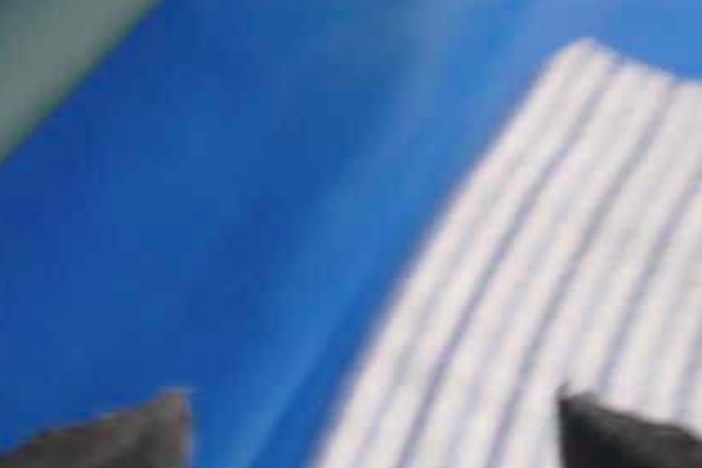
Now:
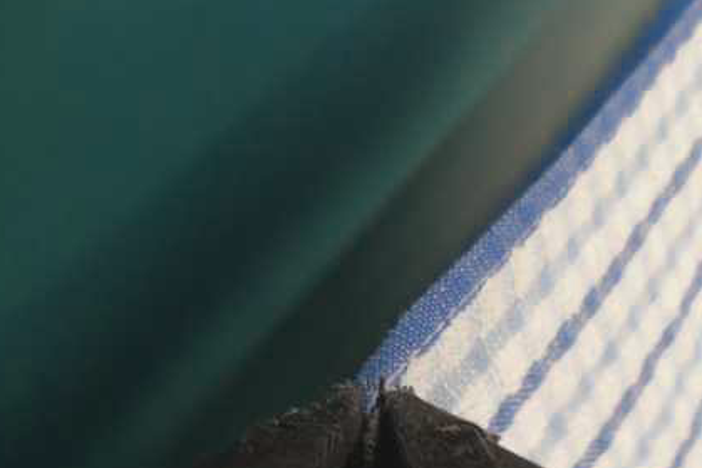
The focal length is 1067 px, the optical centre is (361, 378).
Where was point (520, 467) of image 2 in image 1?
on the gripper
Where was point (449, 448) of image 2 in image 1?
on the gripper
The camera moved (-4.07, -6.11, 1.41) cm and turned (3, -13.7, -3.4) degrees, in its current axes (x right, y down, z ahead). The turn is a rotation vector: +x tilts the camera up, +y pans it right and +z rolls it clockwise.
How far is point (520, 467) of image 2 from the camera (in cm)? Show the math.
In image 1: it moves with the camera, so can't triangulate
Depth by eye ≈ 12.1 cm
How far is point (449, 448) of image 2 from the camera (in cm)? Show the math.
In image 1: it moves with the camera, so can't triangulate
Depth by eye ≈ 12.7 cm
